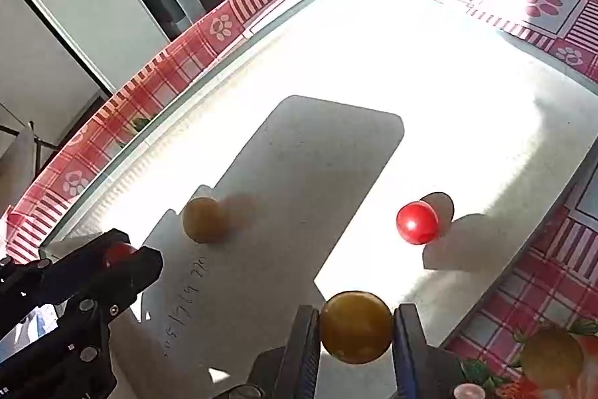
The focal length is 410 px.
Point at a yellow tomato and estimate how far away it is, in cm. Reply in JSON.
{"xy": [356, 327], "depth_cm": 11.0}
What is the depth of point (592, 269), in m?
0.169
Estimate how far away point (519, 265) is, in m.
0.180
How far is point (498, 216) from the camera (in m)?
0.189
